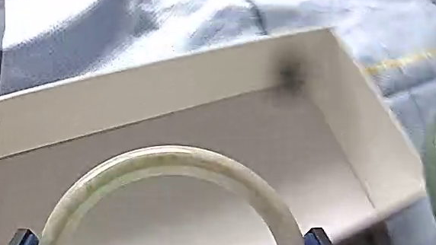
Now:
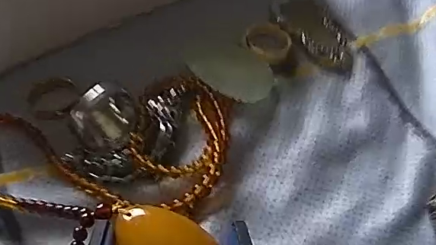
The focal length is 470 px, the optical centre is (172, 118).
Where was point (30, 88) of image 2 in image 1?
out of view
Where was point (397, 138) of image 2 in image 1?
out of view
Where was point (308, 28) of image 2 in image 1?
out of view
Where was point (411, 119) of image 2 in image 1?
out of view
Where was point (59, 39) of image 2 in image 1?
out of view
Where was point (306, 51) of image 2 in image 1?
out of view
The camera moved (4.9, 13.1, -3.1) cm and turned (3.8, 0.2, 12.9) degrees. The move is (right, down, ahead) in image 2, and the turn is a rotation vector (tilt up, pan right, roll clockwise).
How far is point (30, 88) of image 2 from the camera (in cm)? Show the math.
Match in image 1: out of view, so can't triangulate
Depth by eye ≈ 18.5 cm
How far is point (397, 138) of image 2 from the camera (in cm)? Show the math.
Match in image 1: out of view, so can't triangulate
Depth by eye ≈ 17.2 cm
